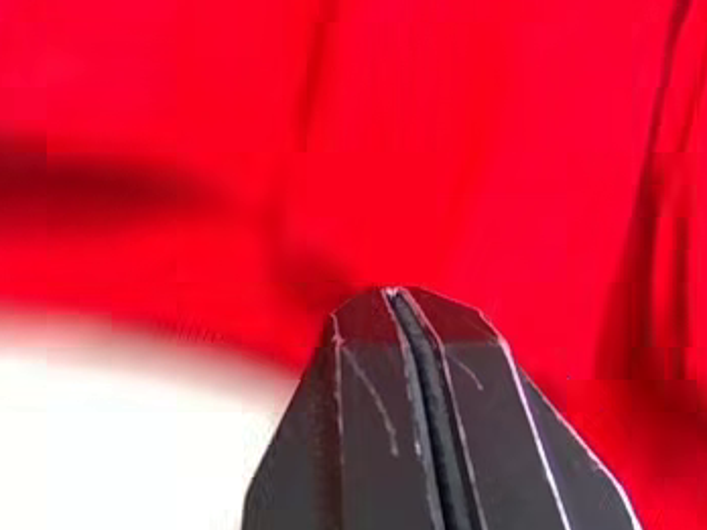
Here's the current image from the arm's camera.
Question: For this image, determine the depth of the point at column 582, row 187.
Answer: 10.7 cm.

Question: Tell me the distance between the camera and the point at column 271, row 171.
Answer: 10.4 cm.

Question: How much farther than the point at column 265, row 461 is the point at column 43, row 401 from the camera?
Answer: 2.6 cm.

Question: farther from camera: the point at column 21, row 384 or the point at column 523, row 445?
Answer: The point at column 21, row 384.

